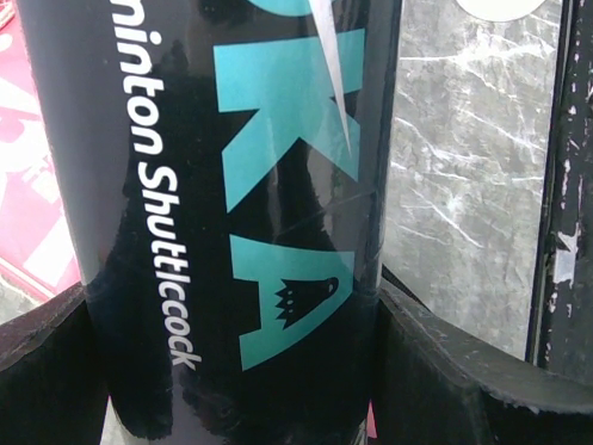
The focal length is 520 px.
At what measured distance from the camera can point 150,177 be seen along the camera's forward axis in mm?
78

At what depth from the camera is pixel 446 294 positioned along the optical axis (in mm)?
303

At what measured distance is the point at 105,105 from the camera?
0.075 metres

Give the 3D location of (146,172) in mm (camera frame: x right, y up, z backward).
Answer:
(-23, 8, -78)

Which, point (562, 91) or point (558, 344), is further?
point (562, 91)

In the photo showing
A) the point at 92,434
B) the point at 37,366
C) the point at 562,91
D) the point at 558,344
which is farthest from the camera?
the point at 562,91

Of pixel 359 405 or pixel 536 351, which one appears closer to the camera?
pixel 359 405

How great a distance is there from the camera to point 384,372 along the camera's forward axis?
0.399ft

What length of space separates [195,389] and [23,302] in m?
0.281

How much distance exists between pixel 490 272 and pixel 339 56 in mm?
257

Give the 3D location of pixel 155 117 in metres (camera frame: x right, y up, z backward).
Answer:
(-0.021, 0.015, -0.074)

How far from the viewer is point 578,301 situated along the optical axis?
29.4 cm

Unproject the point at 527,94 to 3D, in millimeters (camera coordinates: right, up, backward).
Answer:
(147, 81, -335)

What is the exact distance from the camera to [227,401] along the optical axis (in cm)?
9.9

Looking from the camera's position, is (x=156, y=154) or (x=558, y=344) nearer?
(x=156, y=154)

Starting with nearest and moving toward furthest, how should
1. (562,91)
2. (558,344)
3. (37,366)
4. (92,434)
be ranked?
(37,366) < (92,434) < (558,344) < (562,91)

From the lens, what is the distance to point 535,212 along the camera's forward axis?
12.31 inches

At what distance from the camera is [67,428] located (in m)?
0.103

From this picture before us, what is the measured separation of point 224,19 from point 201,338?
0.178 ft

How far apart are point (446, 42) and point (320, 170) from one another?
308mm

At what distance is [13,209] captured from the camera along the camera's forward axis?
0.333 metres

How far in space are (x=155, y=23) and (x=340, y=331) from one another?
2.57 inches
